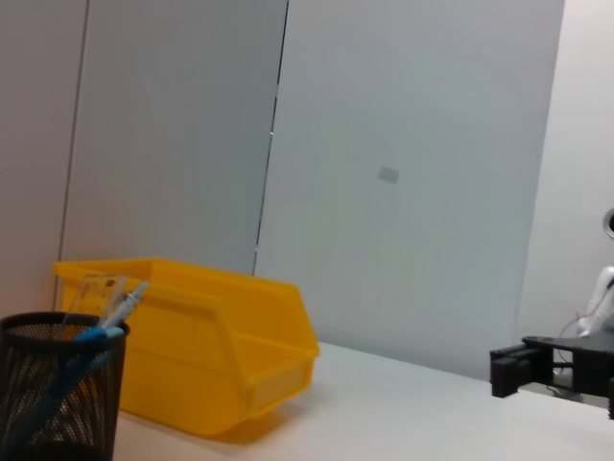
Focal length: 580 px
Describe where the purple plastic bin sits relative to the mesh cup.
The plastic bin is actually yellow, and it sits behind and to the right of the mesh cup.
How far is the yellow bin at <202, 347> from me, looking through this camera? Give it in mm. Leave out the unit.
477
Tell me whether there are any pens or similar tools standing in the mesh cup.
Yes, there are.
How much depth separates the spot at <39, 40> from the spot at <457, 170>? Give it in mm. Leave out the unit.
324
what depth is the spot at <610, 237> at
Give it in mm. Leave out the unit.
2164
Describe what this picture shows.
A yellow plastic bin and a black mesh cup holding pen-like items are on a white surface in front of pale panels, with a dark gripper-like part at the right edge.
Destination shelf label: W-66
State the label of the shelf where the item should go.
W-66
